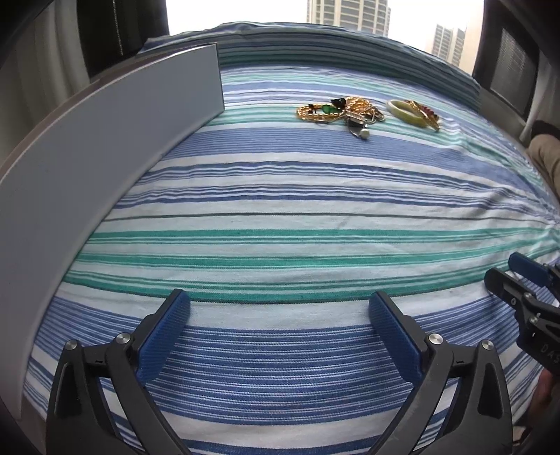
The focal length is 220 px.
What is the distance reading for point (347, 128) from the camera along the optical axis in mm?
221

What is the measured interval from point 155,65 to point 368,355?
26.2 cm

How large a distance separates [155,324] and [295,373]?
0.068 m

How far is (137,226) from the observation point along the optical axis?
138mm

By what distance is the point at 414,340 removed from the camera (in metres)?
0.063

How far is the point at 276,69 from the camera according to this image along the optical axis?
1.322ft

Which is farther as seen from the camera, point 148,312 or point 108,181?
point 108,181

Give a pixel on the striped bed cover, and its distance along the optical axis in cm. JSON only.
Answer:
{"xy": [298, 195], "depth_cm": 15.4}

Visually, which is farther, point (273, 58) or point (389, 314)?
point (273, 58)

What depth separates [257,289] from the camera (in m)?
0.114

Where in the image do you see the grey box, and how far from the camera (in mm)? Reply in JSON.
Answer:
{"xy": [104, 147], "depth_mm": 120}

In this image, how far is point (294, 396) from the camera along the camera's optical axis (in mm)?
80

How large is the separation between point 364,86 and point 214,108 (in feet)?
1.025

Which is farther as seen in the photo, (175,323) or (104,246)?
(104,246)

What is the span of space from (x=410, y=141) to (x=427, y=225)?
0.138 metres

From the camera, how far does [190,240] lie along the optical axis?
0.431 ft

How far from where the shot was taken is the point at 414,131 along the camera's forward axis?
0.768 feet

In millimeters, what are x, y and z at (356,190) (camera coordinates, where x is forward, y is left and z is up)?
(159, -61, 32)

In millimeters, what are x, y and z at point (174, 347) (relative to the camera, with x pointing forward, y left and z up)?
(92, 55, -61)
